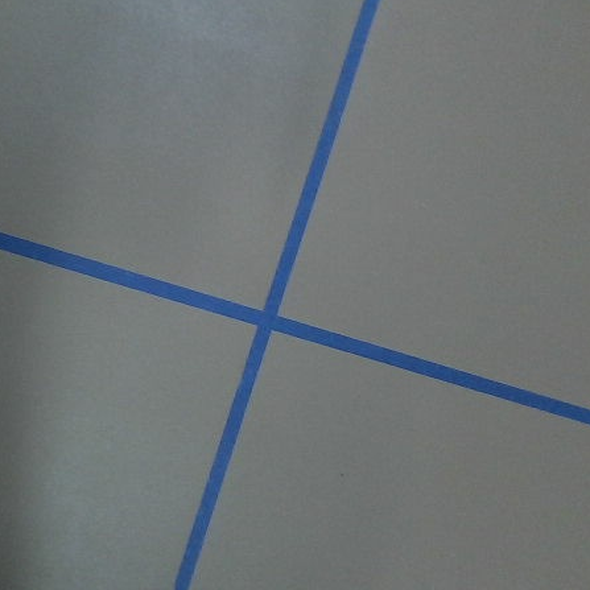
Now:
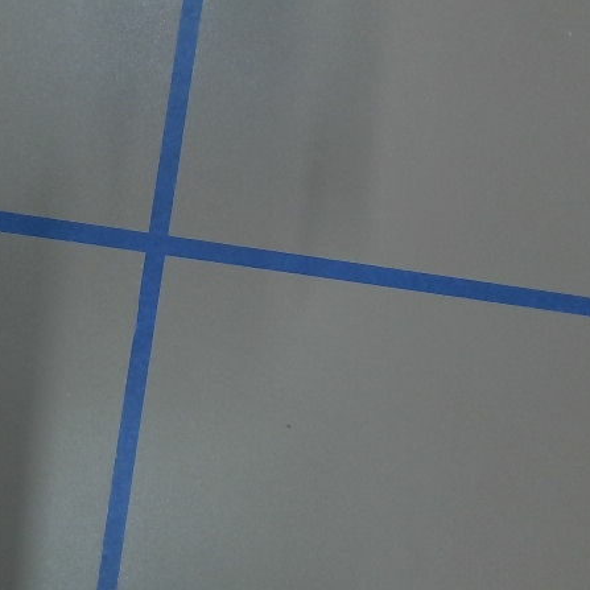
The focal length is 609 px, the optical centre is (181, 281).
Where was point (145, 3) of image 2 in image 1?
[289, 132]
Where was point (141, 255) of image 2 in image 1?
[254, 327]
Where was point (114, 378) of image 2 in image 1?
[217, 420]
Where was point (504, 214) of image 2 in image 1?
[531, 334]
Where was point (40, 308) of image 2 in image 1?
[170, 357]
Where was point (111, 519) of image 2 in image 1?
[198, 529]
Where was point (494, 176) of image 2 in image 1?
[528, 304]
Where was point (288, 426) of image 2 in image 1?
[343, 476]
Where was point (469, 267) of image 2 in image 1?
[498, 371]
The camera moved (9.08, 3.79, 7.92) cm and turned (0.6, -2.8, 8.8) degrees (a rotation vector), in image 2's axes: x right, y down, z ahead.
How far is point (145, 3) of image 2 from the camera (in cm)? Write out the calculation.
Match in image 1: (289, 132)
Lens distortion: small
Without the rotation = (289, 132) rotated by (-0.6, 2.8, -8.8) degrees = (296, 120)
Parallax in x = 296 - 145 = 151 px
Pixels from centre = 296 - 181 = 115 px
Depth = (focal length * move right - pixels from centre * move ahead) / parallax = (609 * 9.08 - 115 * 7.92) / 151 = (5529.72 - 910.8) / 151 = 4618.92 / 151 = 30.6 cm
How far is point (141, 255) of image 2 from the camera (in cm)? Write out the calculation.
Match in image 1: (254, 327)
Lens distortion: small
Without the rotation = (254, 327) rotated by (-0.6, 2.8, -8.8) degrees = (291, 320)
Parallax in x = 291 - 141 = 150 px
Pixels from centre = 291 - 181 = 110 px
Depth = (focal length * move right - pixels from centre * move ahead) / parallax = (609 * 9.08 - 110 * 7.92) / 150 = (5529.72 - 871.2) / 150 = 4658.52 / 150 = 31.1 cm
